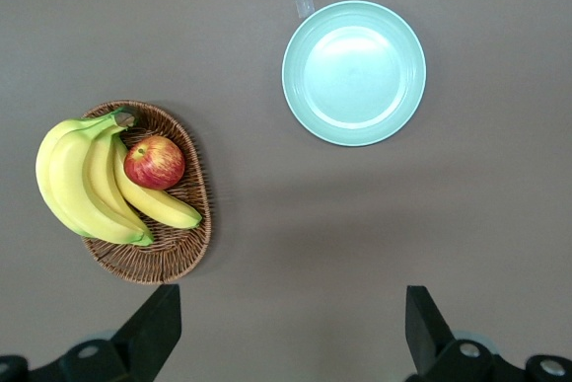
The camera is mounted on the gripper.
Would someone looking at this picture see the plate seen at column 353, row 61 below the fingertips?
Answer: no
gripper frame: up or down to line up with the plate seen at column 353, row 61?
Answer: up
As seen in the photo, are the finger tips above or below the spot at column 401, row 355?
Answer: above
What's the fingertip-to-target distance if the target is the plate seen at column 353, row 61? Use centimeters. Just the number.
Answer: 42.7
